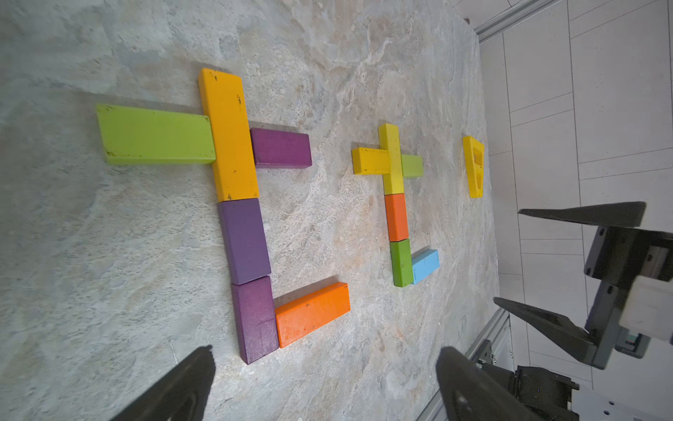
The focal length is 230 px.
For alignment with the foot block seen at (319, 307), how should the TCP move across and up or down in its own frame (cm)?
Aligning the claw with the foot block seen at (319, 307) in gripper coordinates takes 0.7cm to the left and 8.3cm down.
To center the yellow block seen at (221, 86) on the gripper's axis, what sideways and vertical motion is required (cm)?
It's 7.8cm to the left and 9.2cm up in the gripper's frame.
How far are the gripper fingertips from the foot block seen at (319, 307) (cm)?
Around 13.2cm, I'd say.
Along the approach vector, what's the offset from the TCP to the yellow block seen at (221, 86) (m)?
0.134m along the approach axis.
